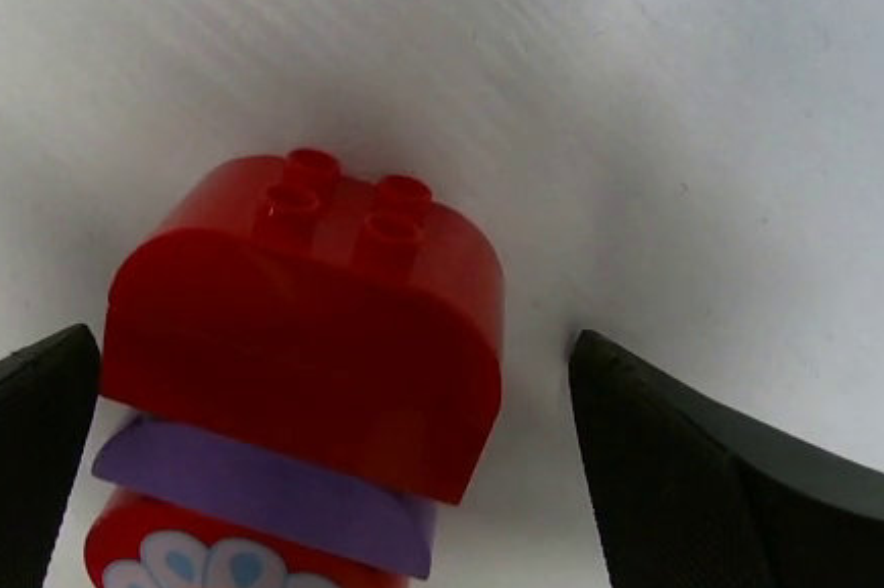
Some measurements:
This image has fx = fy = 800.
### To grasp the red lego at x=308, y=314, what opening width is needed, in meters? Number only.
0.057

